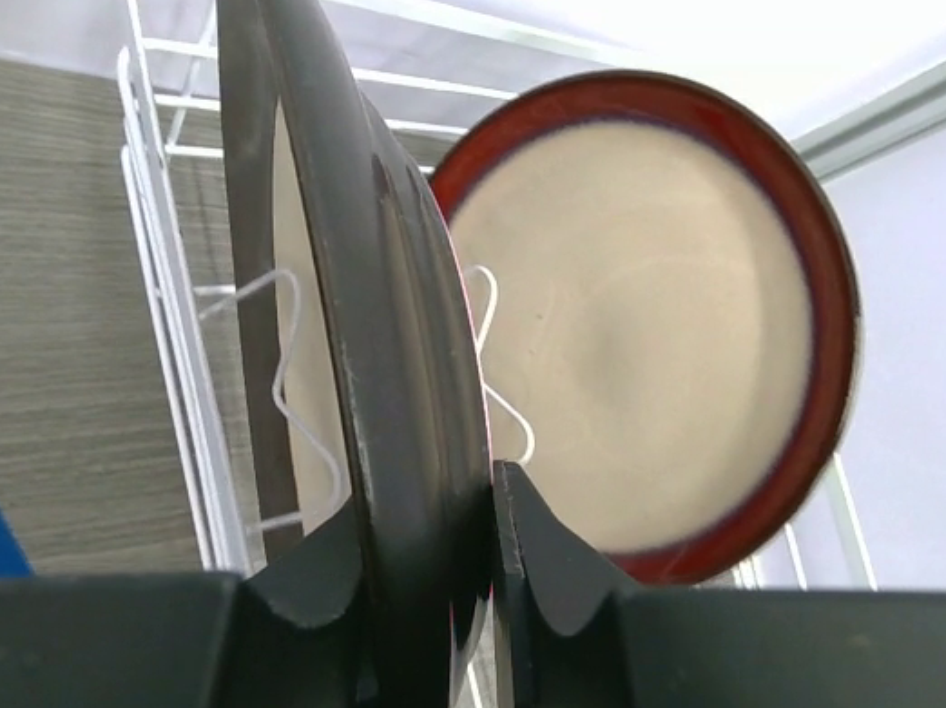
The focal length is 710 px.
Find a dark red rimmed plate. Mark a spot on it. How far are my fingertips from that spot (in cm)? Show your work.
Where the fingertips would meet: pixel (453, 474), depth ≈ 14.9 cm
Dark red rimmed plate: pixel (671, 344), depth ≈ 26.4 cm
Forward = object depth - fingertip depth = 26.4 - 14.9 = 11.5 cm
Right of the fingertips ≈ 7.9 cm
Down from the fingertips ≈ -3.4 cm
Distance = sqrt(forward^2 + right^2 + down^2) = sqrt(11.5^2 + 7.9^2 + (-3.4)^2) = 14.4 cm
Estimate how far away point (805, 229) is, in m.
0.231
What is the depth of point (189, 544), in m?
0.281
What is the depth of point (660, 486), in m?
0.269
